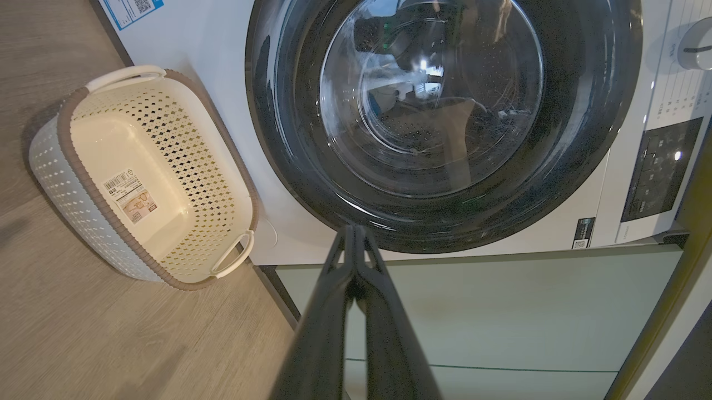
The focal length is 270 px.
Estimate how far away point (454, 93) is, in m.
0.378
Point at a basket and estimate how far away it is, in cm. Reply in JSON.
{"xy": [137, 165], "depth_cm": 45.7}
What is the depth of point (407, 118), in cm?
41.1
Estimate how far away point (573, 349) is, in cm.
56.9
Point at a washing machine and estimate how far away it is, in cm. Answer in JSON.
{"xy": [483, 126], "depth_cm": 38.3}
